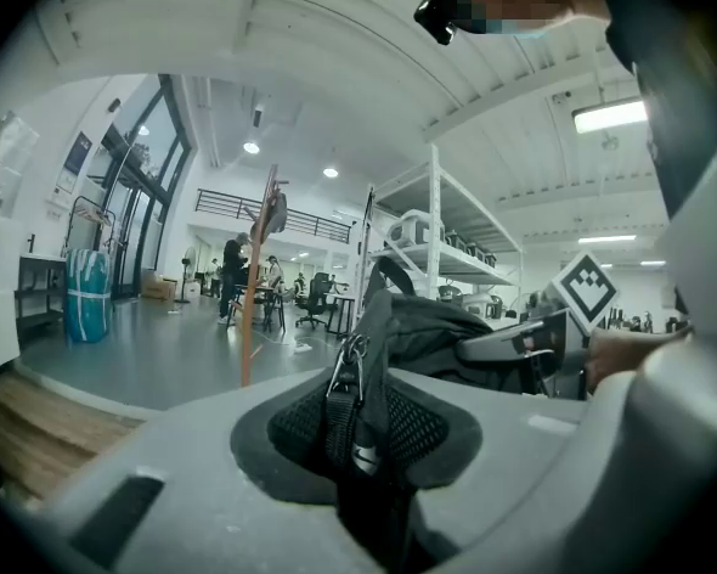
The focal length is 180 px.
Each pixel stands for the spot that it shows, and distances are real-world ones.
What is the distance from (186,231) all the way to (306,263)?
4494mm

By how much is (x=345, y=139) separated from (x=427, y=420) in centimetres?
624.5

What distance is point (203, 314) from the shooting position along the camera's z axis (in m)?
3.125

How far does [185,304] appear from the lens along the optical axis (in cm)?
350.2

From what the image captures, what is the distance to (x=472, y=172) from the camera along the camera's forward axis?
6.409ft

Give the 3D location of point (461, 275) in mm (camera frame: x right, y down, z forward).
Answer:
(864, -93, 1433)

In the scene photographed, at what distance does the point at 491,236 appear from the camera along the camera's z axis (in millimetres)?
1589

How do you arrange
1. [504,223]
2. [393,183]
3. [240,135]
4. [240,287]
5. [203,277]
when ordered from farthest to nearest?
[203,277]
[240,135]
[504,223]
[240,287]
[393,183]

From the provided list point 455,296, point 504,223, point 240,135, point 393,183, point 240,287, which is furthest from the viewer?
point 240,135

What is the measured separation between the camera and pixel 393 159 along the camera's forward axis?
5.136m

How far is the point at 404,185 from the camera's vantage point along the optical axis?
1037 millimetres

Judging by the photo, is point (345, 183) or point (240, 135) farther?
point (345, 183)

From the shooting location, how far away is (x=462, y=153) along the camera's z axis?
167.1 centimetres

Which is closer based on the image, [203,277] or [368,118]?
[368,118]

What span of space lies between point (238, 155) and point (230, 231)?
107.21 inches

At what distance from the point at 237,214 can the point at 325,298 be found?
4.745 metres

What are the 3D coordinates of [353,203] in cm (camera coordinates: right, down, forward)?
(-21.9, -353.9, 733.1)

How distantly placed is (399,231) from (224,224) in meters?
6.593

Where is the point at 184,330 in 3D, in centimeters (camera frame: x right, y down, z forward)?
(-261.1, 67.9, 208.4)

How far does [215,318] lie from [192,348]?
165.1cm

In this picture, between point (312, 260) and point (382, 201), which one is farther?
point (312, 260)

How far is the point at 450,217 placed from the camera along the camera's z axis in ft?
4.451

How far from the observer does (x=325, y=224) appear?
6.887 metres
